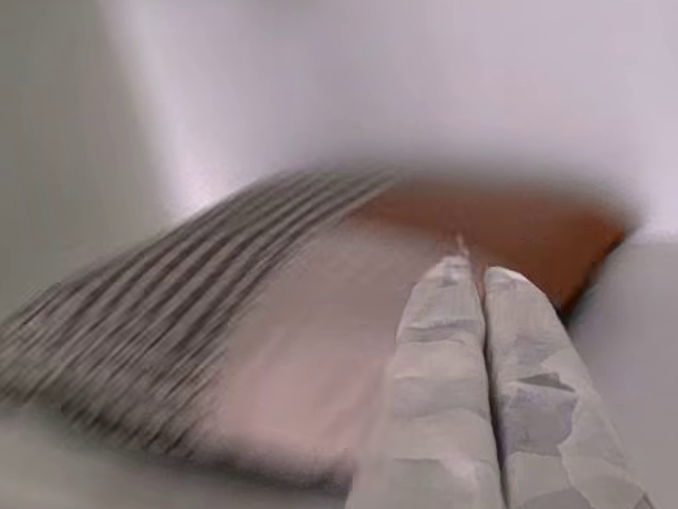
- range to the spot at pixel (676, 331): 68 cm.
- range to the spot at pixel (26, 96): 86 cm.
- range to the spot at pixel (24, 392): 62 cm.
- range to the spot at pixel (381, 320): 54 cm.
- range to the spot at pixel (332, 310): 57 cm.
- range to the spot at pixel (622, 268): 77 cm.
